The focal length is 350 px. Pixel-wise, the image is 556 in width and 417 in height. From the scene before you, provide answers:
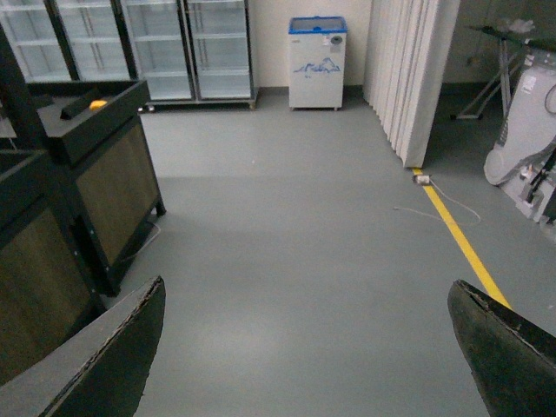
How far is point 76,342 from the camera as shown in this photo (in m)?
0.071

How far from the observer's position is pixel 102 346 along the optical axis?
7.0 centimetres

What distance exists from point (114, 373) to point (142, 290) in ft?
0.068

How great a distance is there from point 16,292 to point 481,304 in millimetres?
1115

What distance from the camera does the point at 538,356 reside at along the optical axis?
70mm

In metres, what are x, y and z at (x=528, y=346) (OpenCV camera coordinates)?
(0.053, 0.028, 0.072)

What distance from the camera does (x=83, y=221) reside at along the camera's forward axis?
1.162 metres

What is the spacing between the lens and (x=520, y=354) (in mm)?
74

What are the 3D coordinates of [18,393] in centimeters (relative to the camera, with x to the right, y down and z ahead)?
(-4.5, 3.1, 5.9)

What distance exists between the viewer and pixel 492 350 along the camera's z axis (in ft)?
0.268

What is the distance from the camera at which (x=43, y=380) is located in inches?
2.43

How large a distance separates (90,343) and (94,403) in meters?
0.011

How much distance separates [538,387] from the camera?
70 millimetres

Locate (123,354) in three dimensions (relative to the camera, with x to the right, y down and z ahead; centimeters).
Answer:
(-3.4, 3.2, 7.7)

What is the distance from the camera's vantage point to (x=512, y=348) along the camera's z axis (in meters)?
0.076
